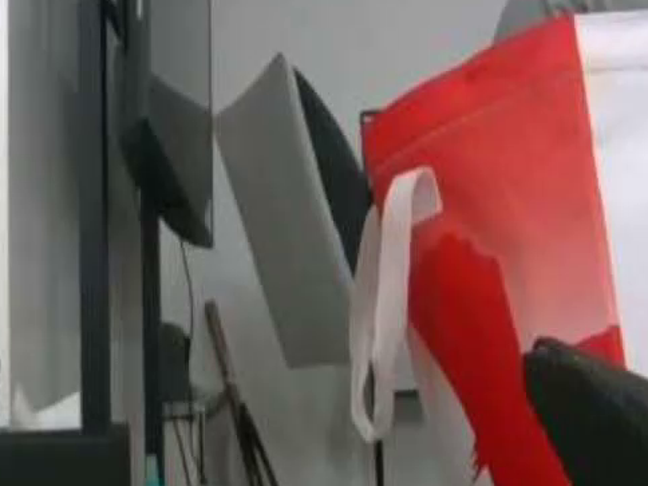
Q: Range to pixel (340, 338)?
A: About 2.07 m
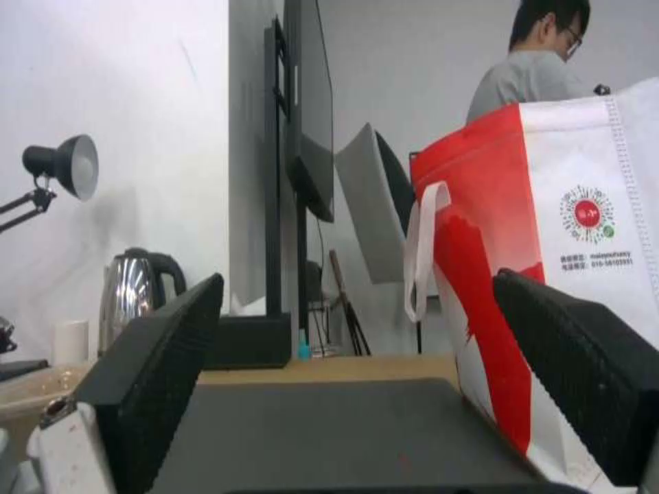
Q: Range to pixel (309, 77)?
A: About 1.10 m
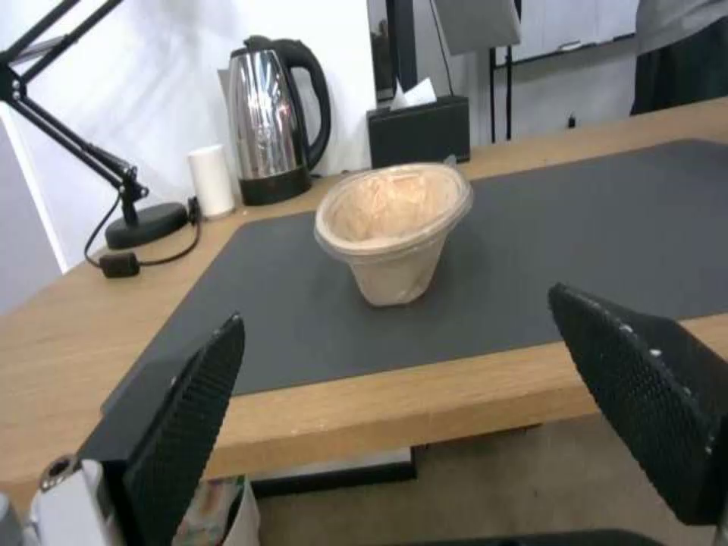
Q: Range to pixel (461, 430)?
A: About 0.24 m
